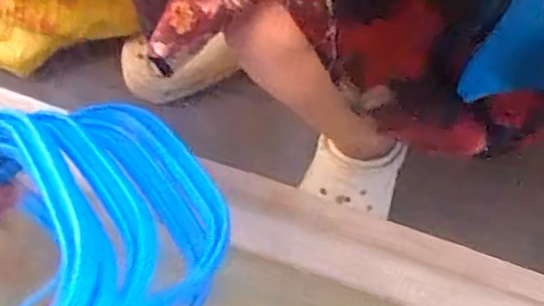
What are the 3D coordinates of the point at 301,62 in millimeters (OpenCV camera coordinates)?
(15, -46, 342)

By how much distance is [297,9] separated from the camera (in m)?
0.32

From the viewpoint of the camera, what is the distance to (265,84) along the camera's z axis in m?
0.39

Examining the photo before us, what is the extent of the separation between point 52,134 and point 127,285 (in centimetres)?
10.5

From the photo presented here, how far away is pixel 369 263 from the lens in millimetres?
583

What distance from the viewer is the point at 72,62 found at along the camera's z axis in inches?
31.34

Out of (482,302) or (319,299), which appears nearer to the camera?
(482,302)

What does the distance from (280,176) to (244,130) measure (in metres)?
0.07

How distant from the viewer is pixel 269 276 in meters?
0.71

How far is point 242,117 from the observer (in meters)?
0.76

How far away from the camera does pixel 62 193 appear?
35.9cm

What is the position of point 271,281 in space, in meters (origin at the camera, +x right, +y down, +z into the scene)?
(0.000, 0.142, 0.704)

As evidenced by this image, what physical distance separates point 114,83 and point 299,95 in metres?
0.50

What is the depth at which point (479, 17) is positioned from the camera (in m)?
0.38

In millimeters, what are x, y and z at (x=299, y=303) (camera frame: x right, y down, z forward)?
(30, 165, 699)

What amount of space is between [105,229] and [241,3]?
14.5 cm

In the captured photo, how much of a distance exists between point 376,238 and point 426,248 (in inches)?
1.77

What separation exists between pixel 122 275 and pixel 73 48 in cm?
51.2

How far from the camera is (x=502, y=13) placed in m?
0.38
